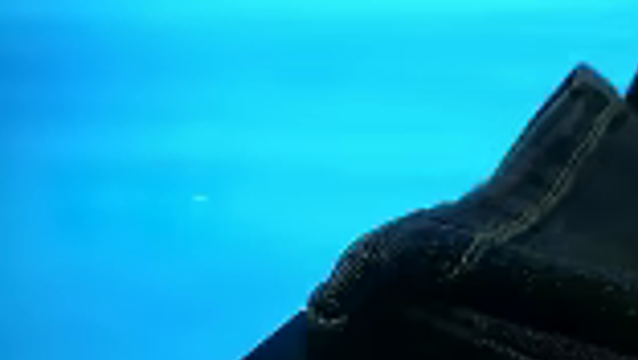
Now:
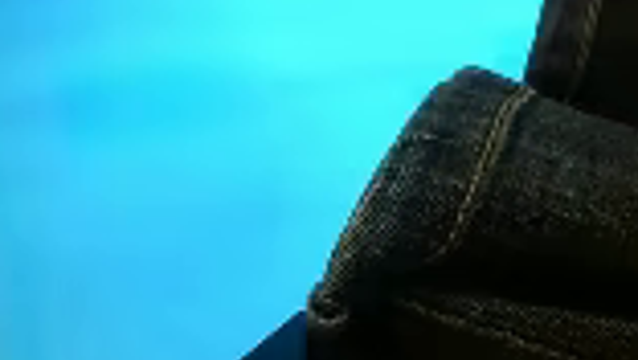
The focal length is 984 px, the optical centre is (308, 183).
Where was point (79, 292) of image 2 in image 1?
[155, 327]
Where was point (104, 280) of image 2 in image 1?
[180, 319]
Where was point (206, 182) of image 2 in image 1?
[293, 247]
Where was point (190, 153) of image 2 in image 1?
[283, 219]
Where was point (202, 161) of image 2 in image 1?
[293, 228]
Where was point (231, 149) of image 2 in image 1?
[321, 222]
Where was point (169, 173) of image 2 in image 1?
[261, 234]
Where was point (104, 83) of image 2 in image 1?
[219, 147]
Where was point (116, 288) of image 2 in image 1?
[190, 329]
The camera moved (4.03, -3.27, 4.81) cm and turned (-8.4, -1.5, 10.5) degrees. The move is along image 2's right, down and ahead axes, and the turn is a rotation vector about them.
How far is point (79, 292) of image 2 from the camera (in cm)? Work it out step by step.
In image 1: (155, 327)
Lens distortion: small
With the camera's turn undone = (155, 327) rotated by (8.4, 1.5, -10.5) degrees = (198, 205)
Parallax in x = 198 - 79 = 119 px
Pixels from centre = 198 - 308 = -110 px
Depth = (focal length × move right - pixels from centre × move ahead) / parallax = (984 × 4.03 - (-110) × 4.81) / 119 = (3965.52 - (-529.1)) / 119 = 4494.62 / 119 = 37.8 cm
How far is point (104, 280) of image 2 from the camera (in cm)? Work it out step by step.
In image 1: (180, 319)
Lens distortion: small
With the camera's turn undone = (180, 319) rotated by (8.4, 1.5, -10.5) degrees = (221, 193)
Parallax in x = 221 - 104 = 117 px
Pixels from centre = 221 - 308 = -87 px
Depth = (focal length × move right - pixels from centre × move ahead) / parallax = (984 × 4.03 - (-87) × 4.81) / 117 = (3965.52 - (-418.47)) / 117 = 4383.99 / 117 = 37.5 cm
